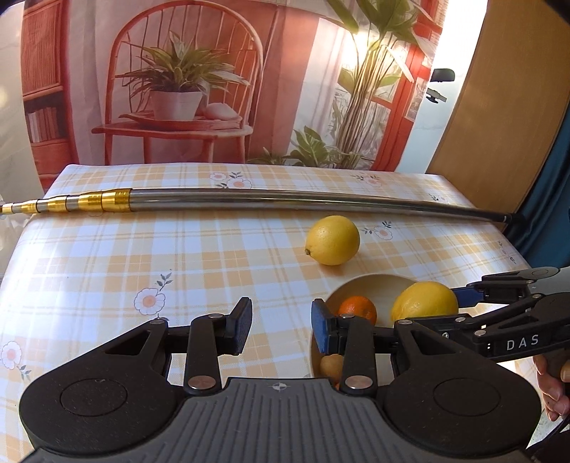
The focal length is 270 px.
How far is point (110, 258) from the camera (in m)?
0.25
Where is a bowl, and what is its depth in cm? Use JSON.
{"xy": [381, 288], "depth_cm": 27.1}
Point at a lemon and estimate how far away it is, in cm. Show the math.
Location: (333, 240)
Endpoints: (318, 262), (347, 219)
Apparent size = √((347 - 318)² + (262 - 219)²) = 52 px
True size ≈ 5.8 cm
Depth = focal length × true size / apparent size = 270 × 5.8 / 52 = 30.1 cm
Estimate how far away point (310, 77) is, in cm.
60.9
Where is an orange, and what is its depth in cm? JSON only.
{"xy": [361, 306], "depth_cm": 22.8}
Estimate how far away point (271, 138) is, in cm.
72.5
